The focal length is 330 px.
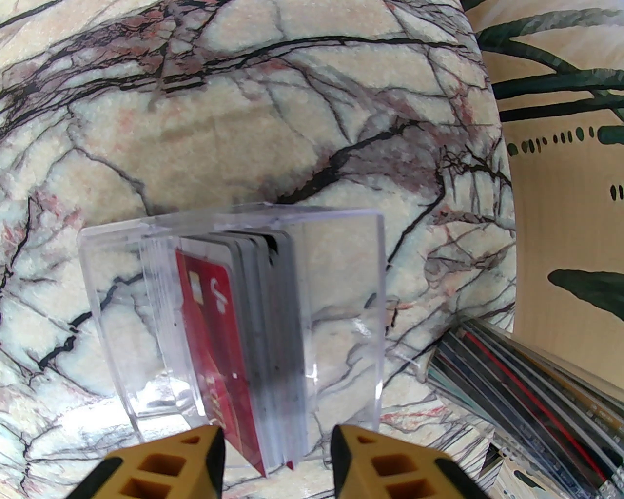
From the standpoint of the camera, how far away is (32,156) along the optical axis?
0.392ft

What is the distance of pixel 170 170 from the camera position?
141 mm

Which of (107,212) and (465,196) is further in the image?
(465,196)

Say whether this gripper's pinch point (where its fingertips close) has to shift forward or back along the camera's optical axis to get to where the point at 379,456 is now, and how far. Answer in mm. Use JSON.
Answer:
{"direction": "back", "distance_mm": 23}

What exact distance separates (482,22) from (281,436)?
0.358 m

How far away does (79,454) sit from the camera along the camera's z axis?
0.149m

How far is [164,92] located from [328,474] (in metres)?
0.266

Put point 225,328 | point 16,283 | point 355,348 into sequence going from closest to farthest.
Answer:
point 225,328 → point 16,283 → point 355,348

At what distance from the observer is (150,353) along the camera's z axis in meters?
0.152

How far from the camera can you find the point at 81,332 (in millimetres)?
141

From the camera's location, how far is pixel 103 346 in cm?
14.5

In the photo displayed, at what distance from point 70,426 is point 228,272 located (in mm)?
164

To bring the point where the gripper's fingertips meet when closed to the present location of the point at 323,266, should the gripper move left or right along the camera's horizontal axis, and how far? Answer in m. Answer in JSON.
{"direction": "right", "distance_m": 0.019}

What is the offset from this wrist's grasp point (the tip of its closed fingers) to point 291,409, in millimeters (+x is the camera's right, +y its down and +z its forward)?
(1, 4, 12)

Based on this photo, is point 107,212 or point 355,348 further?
point 355,348

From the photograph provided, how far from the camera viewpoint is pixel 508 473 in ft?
0.926

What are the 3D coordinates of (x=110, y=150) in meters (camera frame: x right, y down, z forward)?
(-0.080, -0.048, 0.132)

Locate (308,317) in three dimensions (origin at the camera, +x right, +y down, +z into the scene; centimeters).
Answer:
(1.4, 3.4, 17.1)

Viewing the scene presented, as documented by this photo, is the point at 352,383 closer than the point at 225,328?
No

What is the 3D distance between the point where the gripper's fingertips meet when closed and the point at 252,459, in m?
0.039

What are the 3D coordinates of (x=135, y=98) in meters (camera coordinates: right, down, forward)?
(-0.069, -0.073, 0.130)

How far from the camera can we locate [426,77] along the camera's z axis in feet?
0.546

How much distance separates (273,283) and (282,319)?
11 mm

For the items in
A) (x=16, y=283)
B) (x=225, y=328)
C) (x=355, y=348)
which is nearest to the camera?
(x=225, y=328)

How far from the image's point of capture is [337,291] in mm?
173

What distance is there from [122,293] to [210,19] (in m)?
0.145

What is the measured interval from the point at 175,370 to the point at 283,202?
0.337 feet
